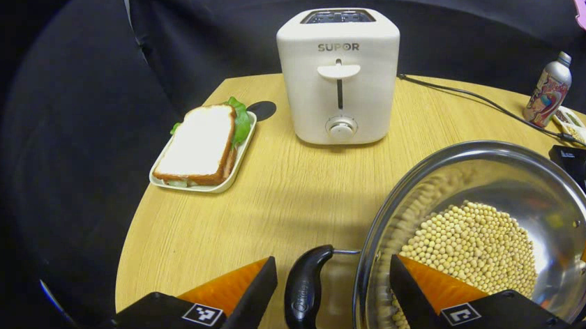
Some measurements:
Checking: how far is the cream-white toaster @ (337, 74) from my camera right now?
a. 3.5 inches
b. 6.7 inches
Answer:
b. 6.7 inches
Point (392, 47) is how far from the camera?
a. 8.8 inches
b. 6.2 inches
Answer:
b. 6.2 inches
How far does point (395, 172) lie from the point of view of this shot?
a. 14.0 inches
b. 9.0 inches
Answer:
b. 9.0 inches
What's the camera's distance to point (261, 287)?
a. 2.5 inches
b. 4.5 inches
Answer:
b. 4.5 inches
